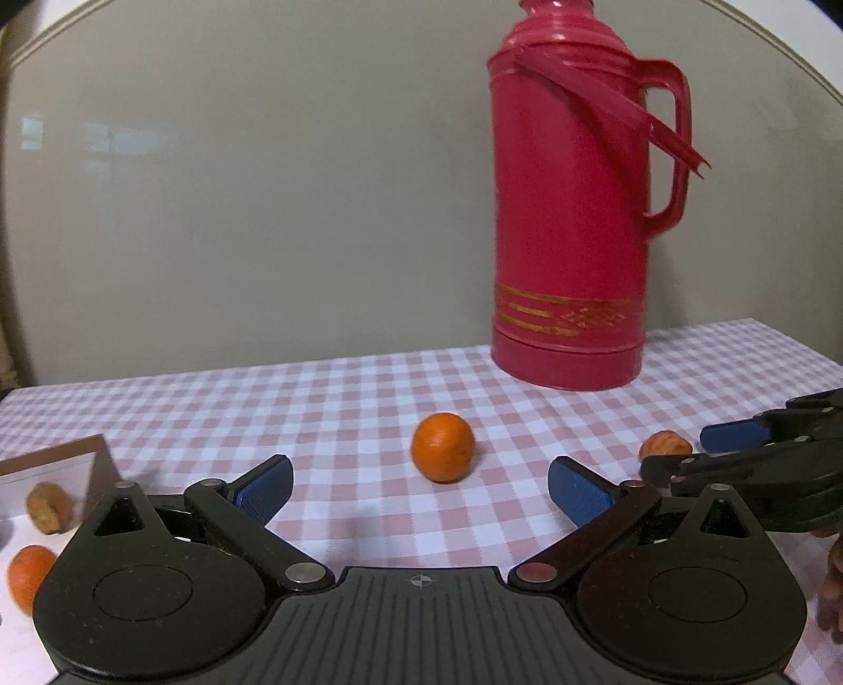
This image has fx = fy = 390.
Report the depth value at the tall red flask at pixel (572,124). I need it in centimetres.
From the lens, the tall red flask at pixel (572,124) is about 23.1 cm away.
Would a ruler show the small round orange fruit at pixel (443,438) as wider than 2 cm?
yes
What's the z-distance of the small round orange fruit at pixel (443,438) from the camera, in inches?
Seen from the camera, the small round orange fruit at pixel (443,438) lies at a depth of 8.2 in.
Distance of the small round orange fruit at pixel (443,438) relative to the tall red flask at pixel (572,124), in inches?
The estimated distance from the small round orange fruit at pixel (443,438) to the tall red flask at pixel (572,124) is 9.2 in.
